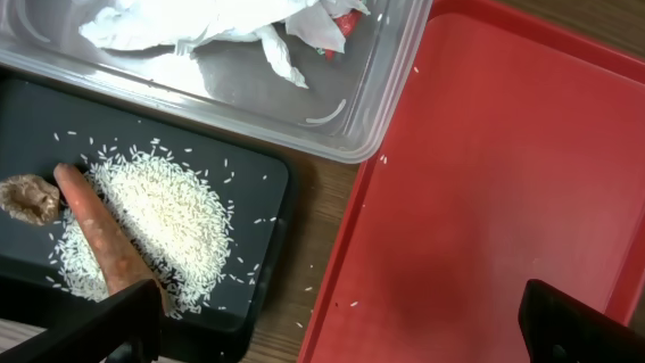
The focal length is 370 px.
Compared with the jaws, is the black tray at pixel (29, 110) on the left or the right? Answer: Left, that's it.
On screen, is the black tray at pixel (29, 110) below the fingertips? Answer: No.
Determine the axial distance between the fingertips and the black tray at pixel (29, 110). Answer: 21.9 cm forward.
